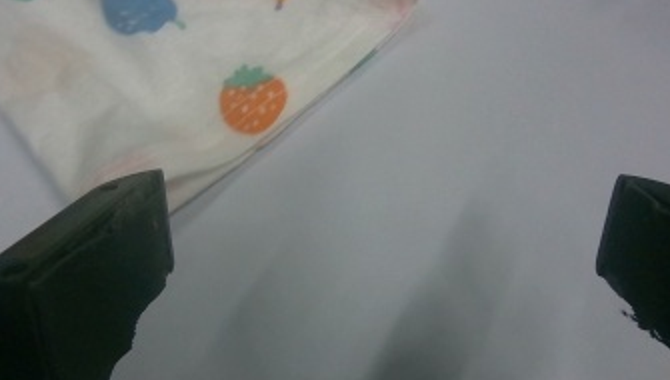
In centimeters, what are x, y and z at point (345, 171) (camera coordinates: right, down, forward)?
(0.3, -0.6, 14.5)

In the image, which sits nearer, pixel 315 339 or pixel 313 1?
pixel 315 339

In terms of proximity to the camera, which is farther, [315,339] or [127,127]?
[127,127]

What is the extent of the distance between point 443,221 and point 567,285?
0.04 meters

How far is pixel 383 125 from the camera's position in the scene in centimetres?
15.5

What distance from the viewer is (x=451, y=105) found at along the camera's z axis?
0.537ft

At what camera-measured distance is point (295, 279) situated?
0.415ft

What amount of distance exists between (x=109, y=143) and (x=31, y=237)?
8.1 centimetres

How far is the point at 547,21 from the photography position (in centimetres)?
19.4

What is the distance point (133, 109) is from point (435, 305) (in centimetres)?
11.6

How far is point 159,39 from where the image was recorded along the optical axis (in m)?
0.16

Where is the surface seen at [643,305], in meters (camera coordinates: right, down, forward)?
(0.054, 0.020, 0.075)

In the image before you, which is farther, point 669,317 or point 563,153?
point 563,153

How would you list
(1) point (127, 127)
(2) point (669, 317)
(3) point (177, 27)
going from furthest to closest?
(3) point (177, 27) > (1) point (127, 127) > (2) point (669, 317)

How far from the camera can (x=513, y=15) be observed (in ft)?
0.63

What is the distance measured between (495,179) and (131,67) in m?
0.13

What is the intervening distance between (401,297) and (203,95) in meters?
0.10

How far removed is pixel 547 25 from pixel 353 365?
0.17 m

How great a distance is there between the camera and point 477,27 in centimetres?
18.6

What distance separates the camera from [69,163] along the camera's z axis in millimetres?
134

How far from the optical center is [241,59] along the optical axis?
0.526 feet

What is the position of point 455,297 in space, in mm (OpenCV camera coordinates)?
(36, 32, 130)

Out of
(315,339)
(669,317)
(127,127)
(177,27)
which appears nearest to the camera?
(669,317)
